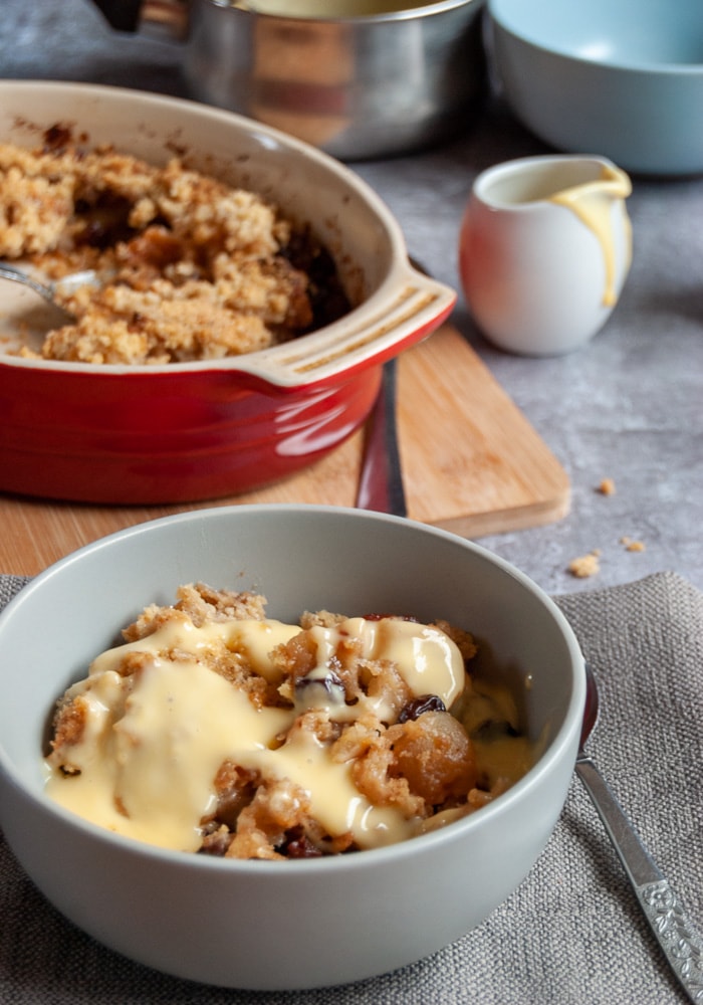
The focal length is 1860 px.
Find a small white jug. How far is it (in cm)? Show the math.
Location: (545, 250)
Opposite edges: (517, 351), (571, 156)
Apparent span = sqrt((571 - 517)^2 + (351 - 156)^2) = 202 px
True span: about 7.7 cm
Distance from the camera = focal length * true span / apparent span = 1860 * 7.7 / 202 = 70.9 cm
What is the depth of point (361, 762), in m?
0.46
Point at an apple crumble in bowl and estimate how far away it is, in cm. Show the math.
Location: (283, 733)
Opposite edges: (54, 733), (524, 737)
Apparent span = sqrt((524 - 54)^2 + (737 - 733)^2) = 470 px
True span: about 11.7 cm
Distance from the camera = focal length * true span / apparent span = 1860 * 11.7 / 470 = 46.3 cm
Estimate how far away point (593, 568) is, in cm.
61.5
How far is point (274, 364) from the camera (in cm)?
56.9
